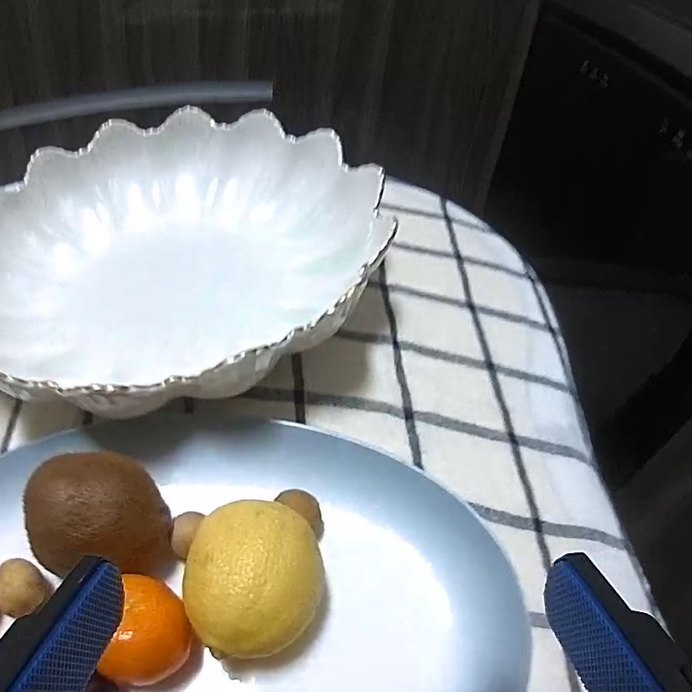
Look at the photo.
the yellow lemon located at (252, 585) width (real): 5.2 cm.
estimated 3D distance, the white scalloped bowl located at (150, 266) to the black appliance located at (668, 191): 50.7 cm.
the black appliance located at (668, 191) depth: 42.9 cm.
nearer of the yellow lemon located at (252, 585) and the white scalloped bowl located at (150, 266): The yellow lemon.
